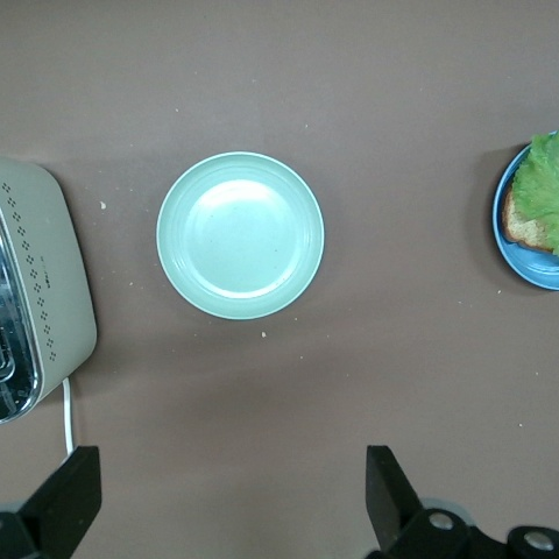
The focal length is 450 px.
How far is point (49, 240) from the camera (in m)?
0.460
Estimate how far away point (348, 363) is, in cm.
59.1
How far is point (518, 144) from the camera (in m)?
0.561
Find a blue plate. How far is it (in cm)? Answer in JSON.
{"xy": [551, 273], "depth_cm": 57.2}
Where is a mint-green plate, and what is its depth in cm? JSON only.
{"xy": [240, 227], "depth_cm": 55.3}
